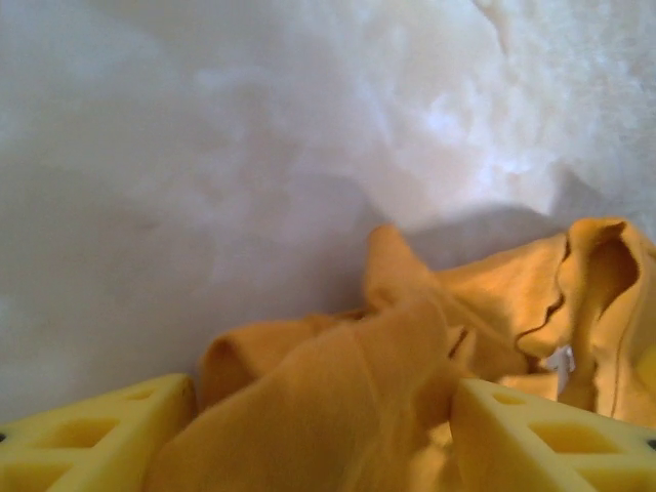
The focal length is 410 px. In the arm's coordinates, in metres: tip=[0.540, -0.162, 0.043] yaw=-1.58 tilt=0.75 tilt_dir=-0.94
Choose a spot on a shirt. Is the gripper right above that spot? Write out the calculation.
Shirt: pixel (338, 379)
Where the gripper would land: (324, 396)
Offset right in the image ≈ -0.006 m (measured parallel to the ground, though from here the point appears right of the landing spot)
Offset up in the image ≈ 0.010 m
Image right, in the arm's axes = (cos(yaw), sin(yaw)) = (cos(-1.58), sin(-1.58)) = (-0.009, -1.000)
Image up, in the arm's axes = (-sin(yaw), cos(yaw)) = (1.000, -0.009)
Move = offset right * image right + offset up * image up = -0.006 * (-0.009, -1.000) + 0.010 * (1.000, -0.009) = (0.010, 0.006) m
New position = tip + move = (0.540, -0.162) + (0.010, 0.006) = (0.550, -0.156) m
Distance to move = sqrt(0.010^2 + 0.006^2) = 0.012 m
Lined up (within 0.02 m)? 0.012 < 0.02, so yes
